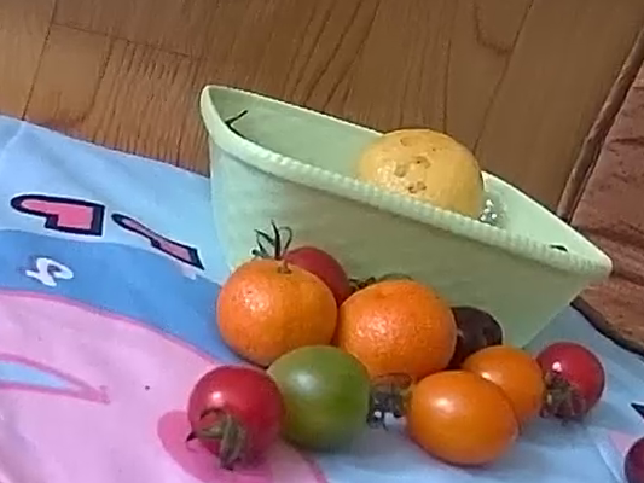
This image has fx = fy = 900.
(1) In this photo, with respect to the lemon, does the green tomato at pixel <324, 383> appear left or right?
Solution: Left
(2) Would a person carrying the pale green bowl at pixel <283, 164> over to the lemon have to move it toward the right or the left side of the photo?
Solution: Right
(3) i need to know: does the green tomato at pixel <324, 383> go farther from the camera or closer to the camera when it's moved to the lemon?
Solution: Farther
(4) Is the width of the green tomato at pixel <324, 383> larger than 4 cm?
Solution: Nope
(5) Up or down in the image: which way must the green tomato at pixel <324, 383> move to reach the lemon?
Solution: Up
